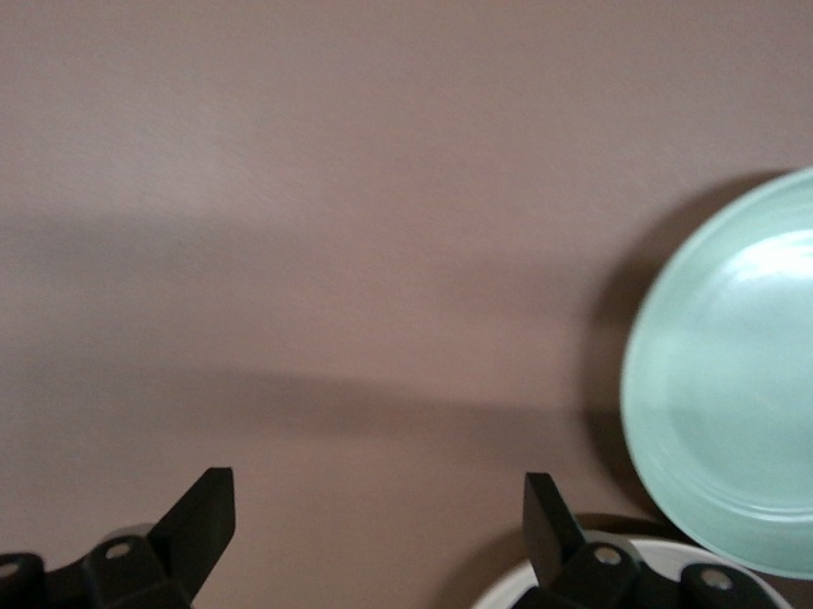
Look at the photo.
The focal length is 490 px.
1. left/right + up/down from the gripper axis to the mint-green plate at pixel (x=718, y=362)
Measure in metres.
0.161 m right and 0.030 m up.
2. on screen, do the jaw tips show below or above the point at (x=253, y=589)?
Above.
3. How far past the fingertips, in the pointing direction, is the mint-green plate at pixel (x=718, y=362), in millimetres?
79 mm.
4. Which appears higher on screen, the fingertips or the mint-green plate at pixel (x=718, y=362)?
The mint-green plate at pixel (x=718, y=362).
